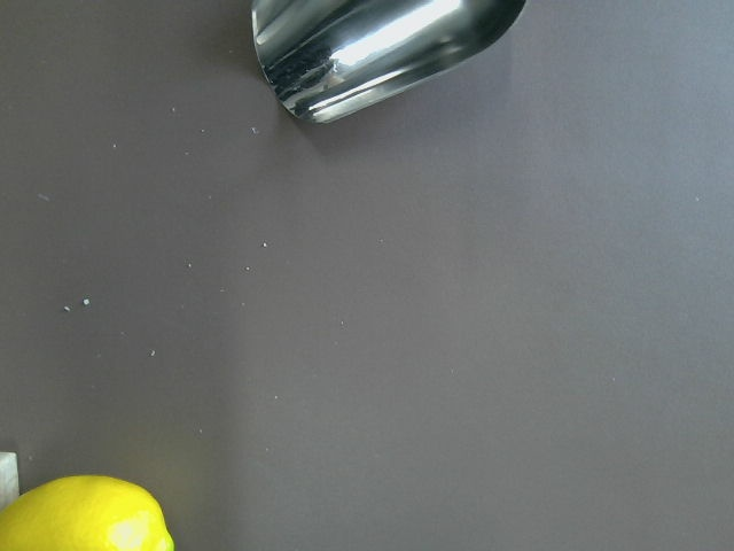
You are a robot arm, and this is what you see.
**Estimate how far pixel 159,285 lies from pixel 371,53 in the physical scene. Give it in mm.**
About 169 millimeters

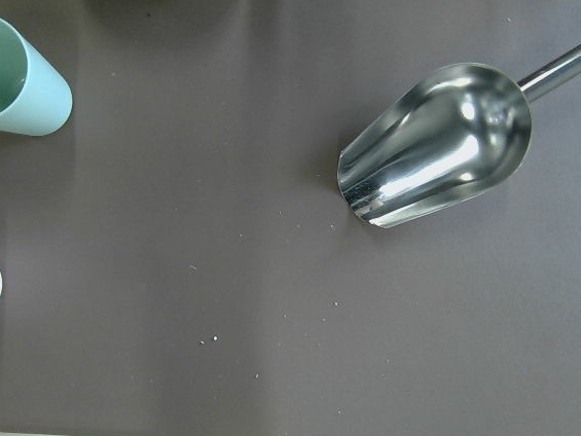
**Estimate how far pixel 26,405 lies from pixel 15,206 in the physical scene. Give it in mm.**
About 165 millimeters

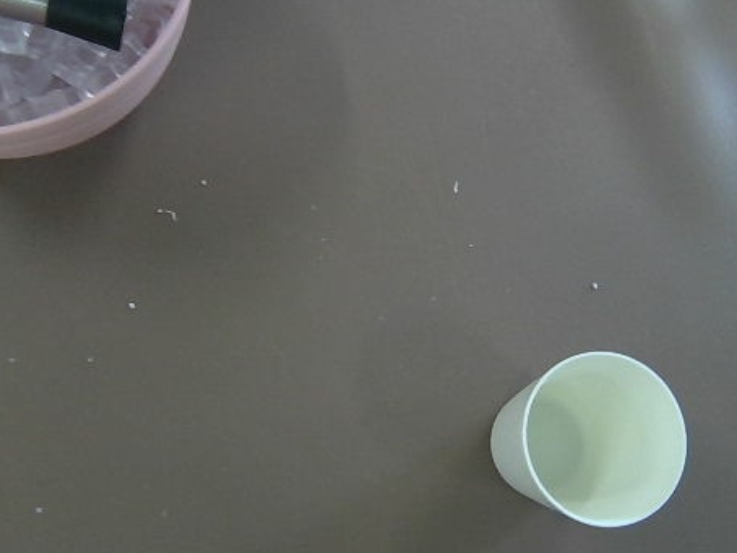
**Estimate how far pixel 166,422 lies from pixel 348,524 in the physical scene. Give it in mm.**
About 108 millimeters

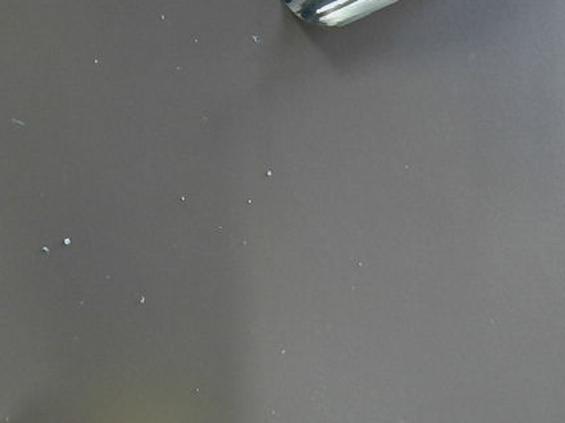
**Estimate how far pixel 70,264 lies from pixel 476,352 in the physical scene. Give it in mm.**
About 204 millimeters

